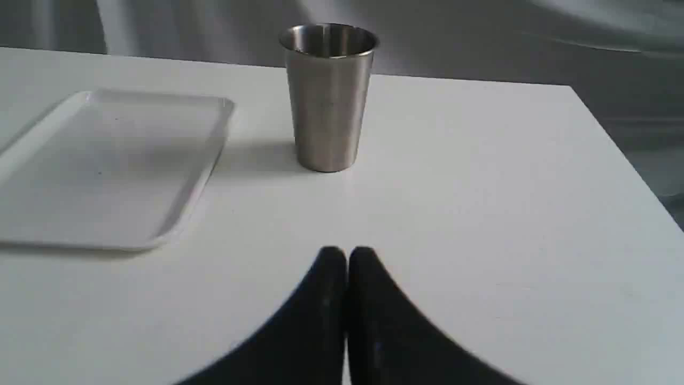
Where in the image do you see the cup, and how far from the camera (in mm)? (327,101), 411 millimetres
